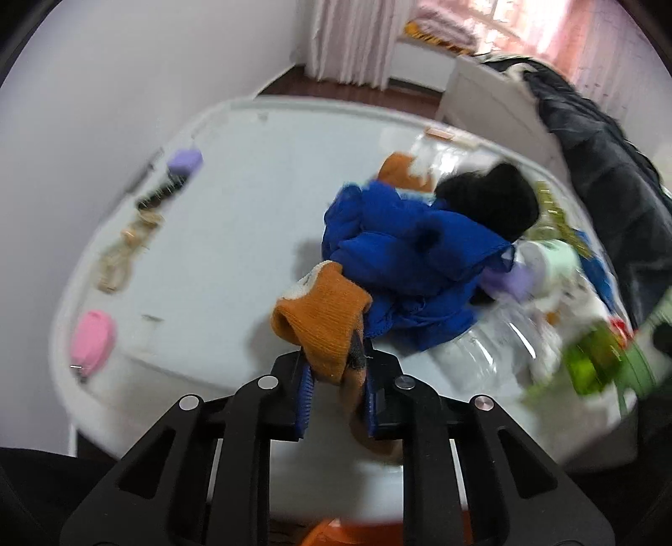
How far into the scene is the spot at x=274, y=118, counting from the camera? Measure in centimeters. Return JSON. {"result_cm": 28.5}
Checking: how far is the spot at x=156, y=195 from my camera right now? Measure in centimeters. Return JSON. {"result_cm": 17.9}
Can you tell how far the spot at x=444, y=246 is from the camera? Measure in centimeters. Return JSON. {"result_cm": 10.1}
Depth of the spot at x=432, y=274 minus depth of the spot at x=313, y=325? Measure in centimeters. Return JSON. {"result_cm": 2.1}
